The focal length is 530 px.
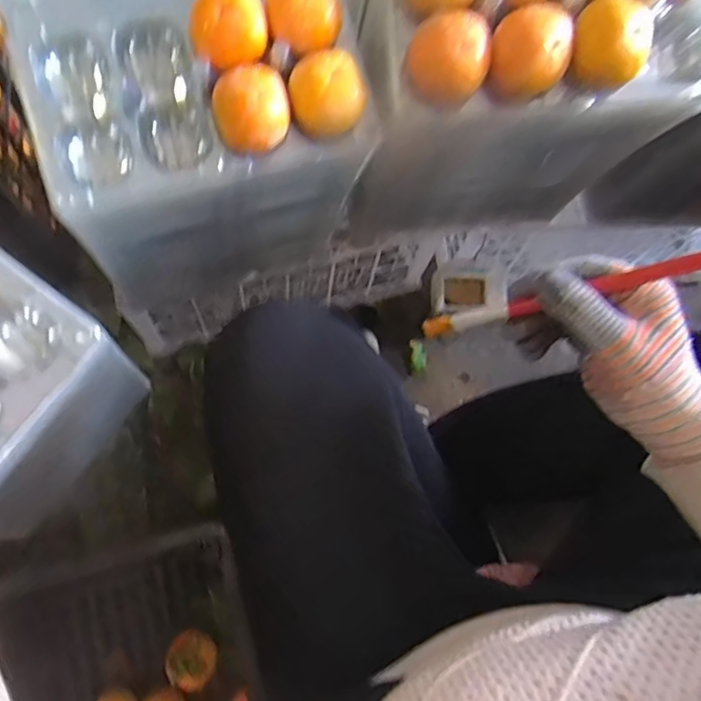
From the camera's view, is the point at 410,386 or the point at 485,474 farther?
the point at 410,386

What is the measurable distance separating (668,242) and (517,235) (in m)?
0.245

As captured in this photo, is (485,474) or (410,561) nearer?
(410,561)

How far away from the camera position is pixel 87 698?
0.624m

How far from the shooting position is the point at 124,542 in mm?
699

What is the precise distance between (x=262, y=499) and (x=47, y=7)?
43.5cm

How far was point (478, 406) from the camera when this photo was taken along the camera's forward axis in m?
0.658

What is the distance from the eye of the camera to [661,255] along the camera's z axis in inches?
34.11

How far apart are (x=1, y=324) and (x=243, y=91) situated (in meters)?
0.241

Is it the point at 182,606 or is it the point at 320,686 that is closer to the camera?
the point at 320,686

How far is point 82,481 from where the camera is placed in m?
0.724

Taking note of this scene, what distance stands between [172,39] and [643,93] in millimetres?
387

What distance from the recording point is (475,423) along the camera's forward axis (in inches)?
26.07

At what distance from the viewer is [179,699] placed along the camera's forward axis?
62.6 cm

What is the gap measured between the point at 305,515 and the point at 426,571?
0.111m

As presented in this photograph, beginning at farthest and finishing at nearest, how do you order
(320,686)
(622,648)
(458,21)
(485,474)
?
(485,474) → (320,686) → (458,21) → (622,648)

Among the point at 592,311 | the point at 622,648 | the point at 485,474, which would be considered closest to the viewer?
the point at 622,648

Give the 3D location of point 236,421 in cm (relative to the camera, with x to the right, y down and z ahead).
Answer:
(-10.2, 6.3, 46.0)

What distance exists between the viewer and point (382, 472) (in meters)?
0.468

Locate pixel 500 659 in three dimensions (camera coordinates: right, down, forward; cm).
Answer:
(6.9, 14.7, 26.1)

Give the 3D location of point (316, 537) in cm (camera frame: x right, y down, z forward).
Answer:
(-3.2, 16.4, 46.5)

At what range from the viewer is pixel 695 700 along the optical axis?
22.1 cm

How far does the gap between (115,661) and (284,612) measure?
362mm
